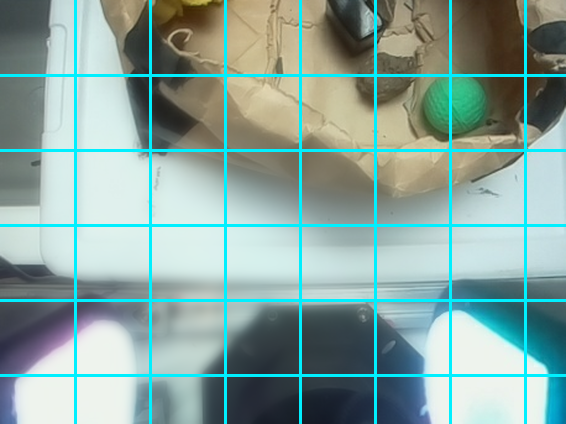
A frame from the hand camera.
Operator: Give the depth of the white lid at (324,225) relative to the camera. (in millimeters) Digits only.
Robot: 281
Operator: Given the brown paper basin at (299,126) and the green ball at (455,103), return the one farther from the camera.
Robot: green ball
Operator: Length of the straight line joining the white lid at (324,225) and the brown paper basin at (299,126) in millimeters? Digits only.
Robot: 125
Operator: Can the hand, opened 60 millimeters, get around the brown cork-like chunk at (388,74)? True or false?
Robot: true
